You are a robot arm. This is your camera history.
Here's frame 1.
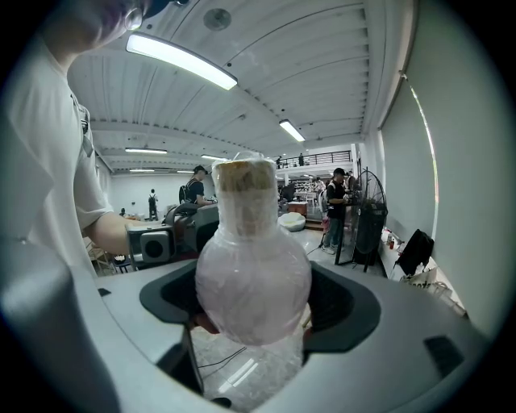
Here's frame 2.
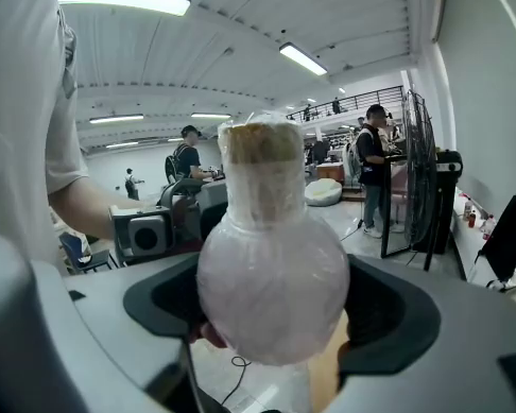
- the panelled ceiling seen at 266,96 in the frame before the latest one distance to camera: 1.80 m
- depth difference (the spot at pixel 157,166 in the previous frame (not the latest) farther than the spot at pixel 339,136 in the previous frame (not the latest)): 1.27 m
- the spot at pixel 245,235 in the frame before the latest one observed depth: 0.08 m
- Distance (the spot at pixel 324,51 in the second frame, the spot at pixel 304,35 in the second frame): 0.68 m
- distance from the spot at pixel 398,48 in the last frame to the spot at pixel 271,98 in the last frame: 3.66 m
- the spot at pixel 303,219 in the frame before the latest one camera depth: 4.00 m
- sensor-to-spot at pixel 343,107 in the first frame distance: 1.86 m
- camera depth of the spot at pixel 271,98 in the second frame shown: 4.26 m
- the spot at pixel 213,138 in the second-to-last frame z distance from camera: 3.53 m
